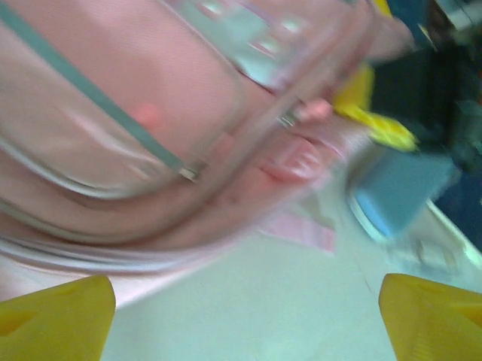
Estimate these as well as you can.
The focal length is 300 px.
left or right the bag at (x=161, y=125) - Left
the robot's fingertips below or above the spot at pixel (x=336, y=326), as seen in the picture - Above
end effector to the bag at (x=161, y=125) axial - 0.124 m
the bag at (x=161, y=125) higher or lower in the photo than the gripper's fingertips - Higher
